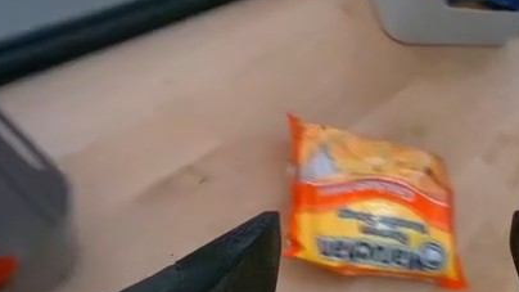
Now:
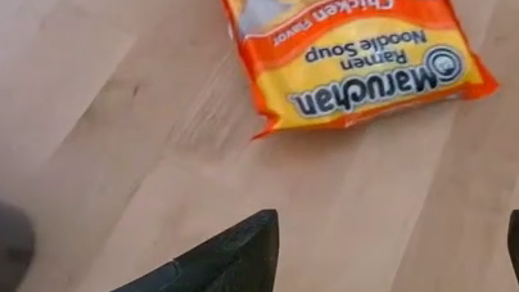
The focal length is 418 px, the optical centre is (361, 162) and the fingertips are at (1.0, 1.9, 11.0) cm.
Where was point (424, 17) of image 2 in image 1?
[431, 216]
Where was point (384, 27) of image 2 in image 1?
[400, 213]
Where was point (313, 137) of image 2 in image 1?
[317, 273]
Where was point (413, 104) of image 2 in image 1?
[399, 276]
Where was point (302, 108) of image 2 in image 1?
[321, 249]
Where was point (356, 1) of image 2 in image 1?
[388, 186]
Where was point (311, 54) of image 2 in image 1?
[343, 212]
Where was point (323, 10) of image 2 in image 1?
[362, 183]
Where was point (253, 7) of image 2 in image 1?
[315, 161]
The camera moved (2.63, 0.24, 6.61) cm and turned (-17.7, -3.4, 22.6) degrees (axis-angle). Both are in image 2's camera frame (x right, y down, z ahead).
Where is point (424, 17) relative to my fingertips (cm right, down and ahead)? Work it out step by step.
Match in image 1: (431, 216)
Lens distortion: small
Without the rotation = (431, 216) rotated by (17.7, 3.4, -22.6) degrees = (448, 52)
Shift in y = 52 - 17 = 35 px
Pixels from centre = 52 - 162 = -110 px
Depth = (focal length * move down - pixels from centre * move ahead) / shift = (418 * 0.24 - (-110) * 6.61) / 35 = (100.32 - (-727.1)) / 35 = 827.42 / 35 = 23.6 cm
Right of the camera = (x - centre x) * depth / focal length = (424 - 361) * 23.6 / 418 = 3.6 cm
Down from the camera = (y - centre y) * depth / focal length = (17 - 162) * 23.6 / 418 = -8.2 cm
Offset = (right, down, depth) - fingertips = (3.6, -8.2, 23.6) - (1.0, 1.9, 11.0) = (2.6, -10.1, 12.6) cm
Is that point where the fingertips would close? no
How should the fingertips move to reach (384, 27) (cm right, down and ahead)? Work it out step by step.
Match in image 1: (400, 213)
Lens distortion: small
Without the rotation = (400, 213) rotated by (17.7, 3.4, -22.6) degrees = (417, 61)
Shift in y = 61 - 27 = 34 px
Pixels from centre = 61 - 162 = -101 px
Depth = (focal length * move down - pixels from centre * move ahead) / shift = (418 * 0.24 - (-101) * 6.61) / 34 = (100.32 - (-667.61)) / 34 = 767.93 / 34 = 22.6 cm
Right of the camera = (x - centre x) * depth / focal length = (384 - 361) * 22.6 / 418 = 1.2 cm
Down from the camera = (y - centre y) * depth / focal length = (27 - 162) * 22.6 / 418 = -7.3 cm
Offset = (right, down, depth) - fingertips = (1.2, -7.3, 22.6) - (1.0, 1.9, 11.0) = (0.2, -9.2, 11.6) cm
Is that point where the fingertips would close? no
